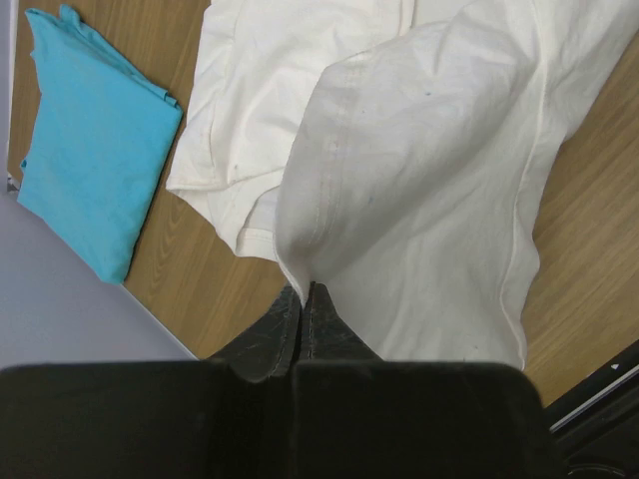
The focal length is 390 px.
The depth of the spot at pixel [494, 27] is 8.2 inches.
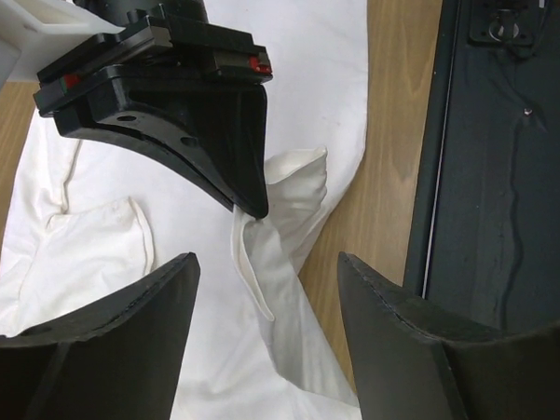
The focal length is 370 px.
The depth of the spot at pixel [91, 81] is 5.5 inches.
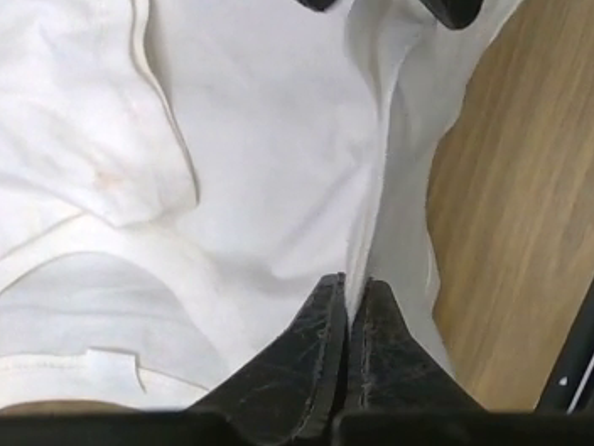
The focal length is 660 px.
The depth of the spot at pixel [16, 27] is 13.5 inches.
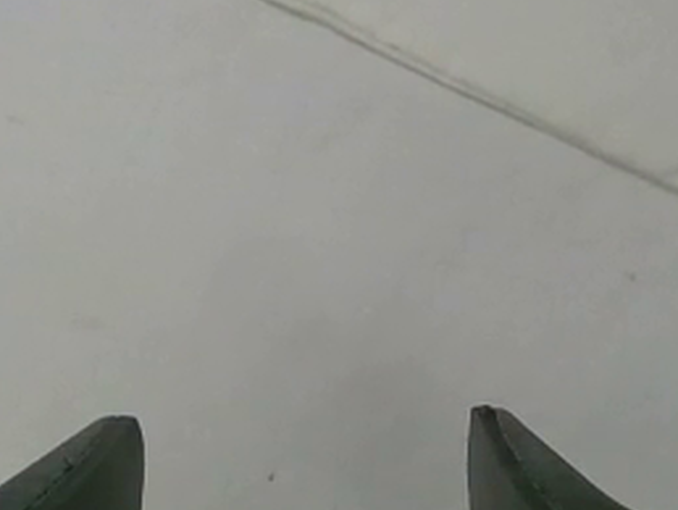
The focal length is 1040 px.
The depth of the spot at pixel [122, 498] is 5.3 inches.
